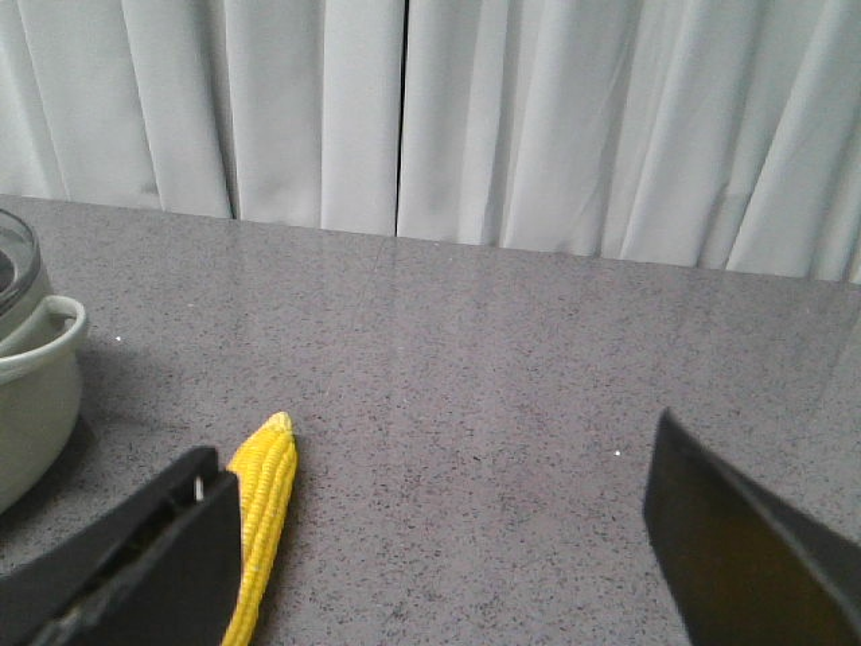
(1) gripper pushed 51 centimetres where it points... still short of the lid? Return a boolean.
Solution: False
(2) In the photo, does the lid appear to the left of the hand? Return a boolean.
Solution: True
